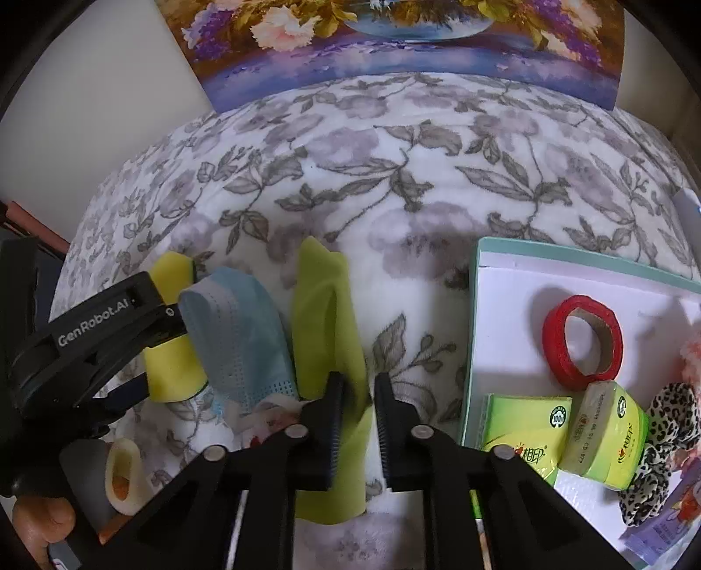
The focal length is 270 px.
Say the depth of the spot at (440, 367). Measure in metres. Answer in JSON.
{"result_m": 0.140}
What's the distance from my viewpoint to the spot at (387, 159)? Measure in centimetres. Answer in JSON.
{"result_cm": 18.8}
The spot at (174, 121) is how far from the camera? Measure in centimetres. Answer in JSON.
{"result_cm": 32.5}
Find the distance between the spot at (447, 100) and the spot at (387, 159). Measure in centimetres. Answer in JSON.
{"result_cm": 11.5}
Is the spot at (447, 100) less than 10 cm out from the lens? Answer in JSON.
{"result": false}
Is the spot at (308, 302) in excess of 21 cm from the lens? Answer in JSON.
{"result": false}
